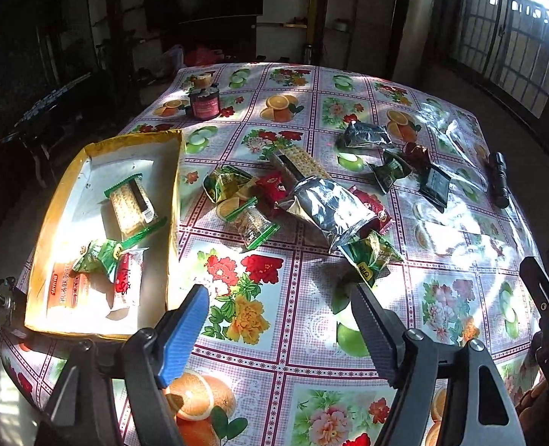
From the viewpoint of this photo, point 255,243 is 23 cm away.
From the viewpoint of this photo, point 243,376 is 16 cm away.
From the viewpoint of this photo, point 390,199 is 28 cm away.
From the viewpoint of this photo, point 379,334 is 8 cm away.
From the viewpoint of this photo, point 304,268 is 22 cm away.
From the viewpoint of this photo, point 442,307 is 19 cm away.
